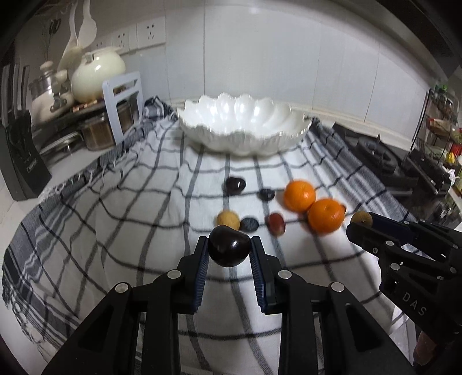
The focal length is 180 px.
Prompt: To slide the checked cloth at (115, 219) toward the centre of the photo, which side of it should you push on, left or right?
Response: Left

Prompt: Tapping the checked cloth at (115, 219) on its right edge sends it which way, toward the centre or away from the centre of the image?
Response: Away from the centre

